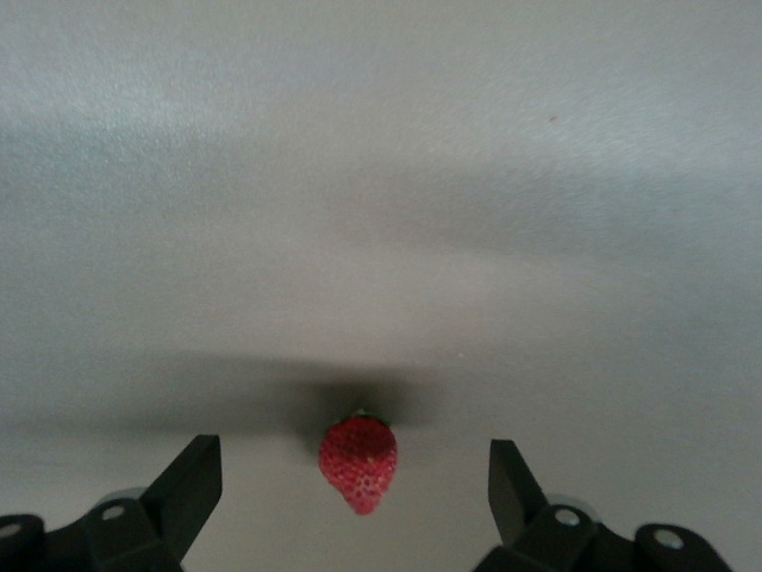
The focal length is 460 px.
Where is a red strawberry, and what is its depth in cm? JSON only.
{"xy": [358, 447], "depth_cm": 17.2}
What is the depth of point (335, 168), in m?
0.167
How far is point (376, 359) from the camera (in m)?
0.186
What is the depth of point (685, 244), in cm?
18.1
